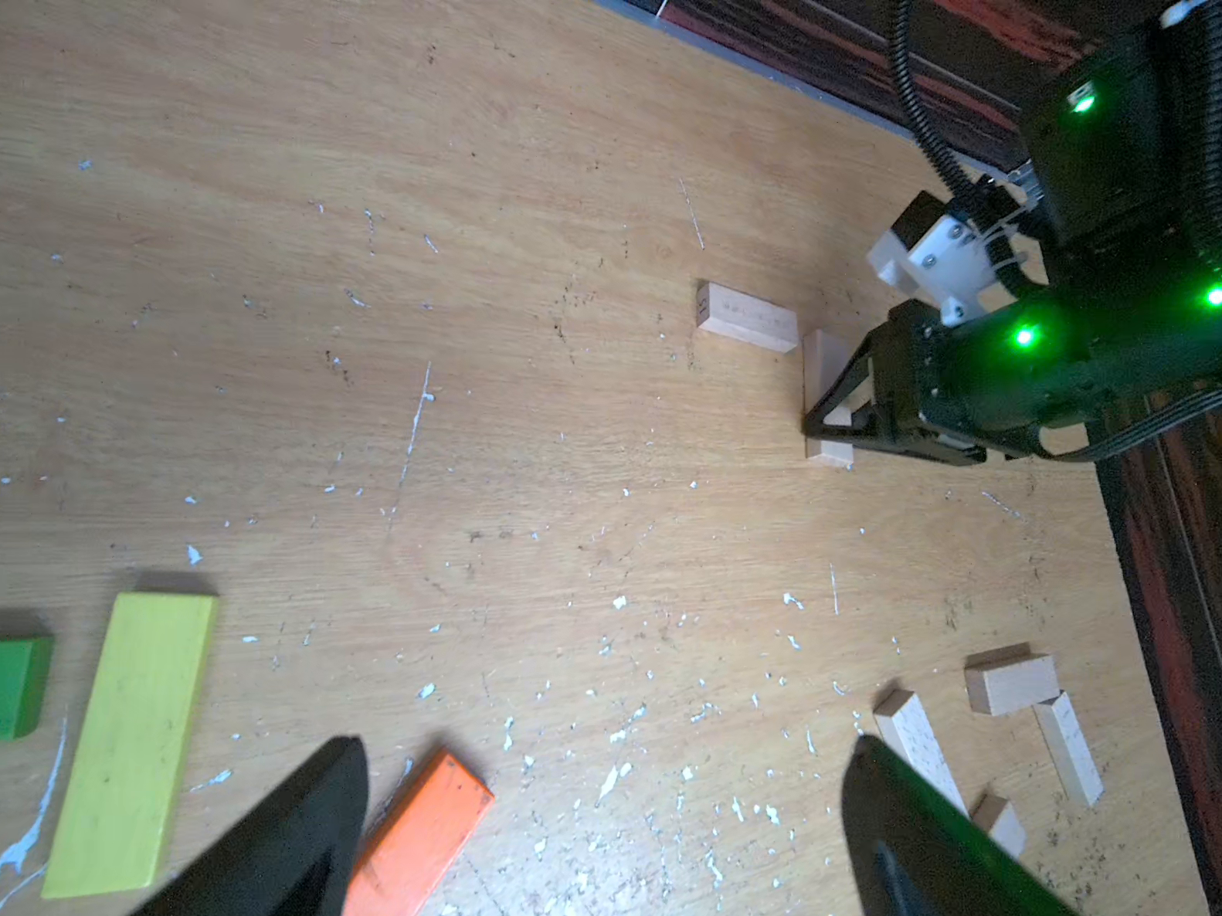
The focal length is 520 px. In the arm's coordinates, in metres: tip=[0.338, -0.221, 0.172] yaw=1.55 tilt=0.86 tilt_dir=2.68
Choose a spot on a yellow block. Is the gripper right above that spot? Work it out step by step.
Yellow block: at (135, 731)
Spot straight below the gripper: (434, 683)
Error right in the image ≈ -0.102 m
Error up in the image ≈ -0.010 m
Image right, in the arm's axes = (cos(yaw), sin(yaw)) = (cos(1.55), sin(1.55)) = (0.021, 1.000)
Image up, in the arm's axes = (-sin(yaw), cos(yaw)) = (-1.000, 0.021)
Move = error right × image right + error up × image up = -0.102 × (0.021, 1.000) + (-0.010) × (-1.000, 0.021) = (0.008, -0.102) m
Target = tip + move = (0.338, -0.221) + (0.008, -0.102) = (0.346, -0.323) m
Length of the move = √(0.008² + (-0.102)²) = 0.102 m
Lined up (within 0.02 m)? 0.102 ≥ 0.02, so no
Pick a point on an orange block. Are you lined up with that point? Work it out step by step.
Orange block: at (423, 835)
Spot straight below the gripper: (434, 683)
Error right in the image ≈ -0.002 m
Error up in the image ≈ -0.053 m
Image right, in the arm's axes = (cos(yaw), sin(yaw)) = (cos(1.55), sin(1.55)) = (0.021, 1.000)
Image up, in the arm's axes = (-sin(yaw), cos(yaw)) = (-1.000, 0.021)
Move = error right × image right + error up × image up = -0.002 × (0.021, 1.000) + (-0.053) × (-1.000, 0.021) = (0.053, -0.003) m
Target = tip + move = (0.338, -0.221) + (0.053, -0.003) = (0.391, -0.224) m
Length of the move = √(0.053² + (-0.003)²) = 0.053 m
Lined up (within 0.02 m)? 0.053 ≥ 0.02, so no
